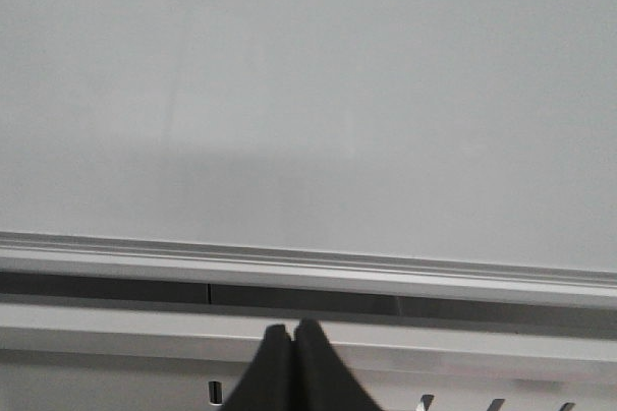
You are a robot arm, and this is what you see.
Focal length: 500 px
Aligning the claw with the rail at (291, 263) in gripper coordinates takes 0.1 cm left and 2.6 cm down.
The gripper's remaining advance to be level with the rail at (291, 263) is 10.7 cm.
